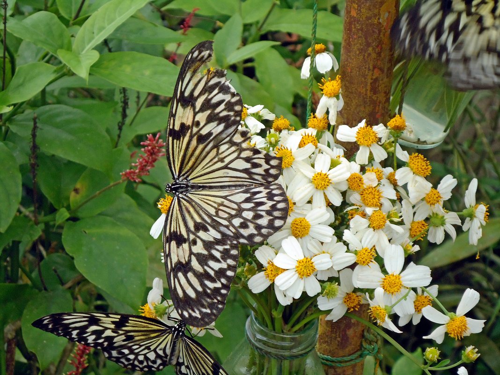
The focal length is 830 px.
[request] Which one is farther, camera-wise: point <383, 231> or the green leaf located at <67, 134>?
[reply] the green leaf located at <67, 134>
[request] Please tell me the depth of the white daisy flower located at <393, 278> as seen from the camera. Spell it out.
[reply] thirty-three centimetres
[request] I want to know how far the cluster of white flowers located at <361, 225> is from the camera. Spell it out.
[reply] thirty-three centimetres
[request] Depth to point <281, 150>, please. Spell it out.
[reply] thirty-four centimetres
[request] Tell me how far into the scene point <202, 214> sits, measured from the camera. Spell it out.
[reply] thirty-four centimetres
[request] Please tell me the depth of point <386, 187> as seen from the camera. Spell it out.
[reply] thirty-five centimetres
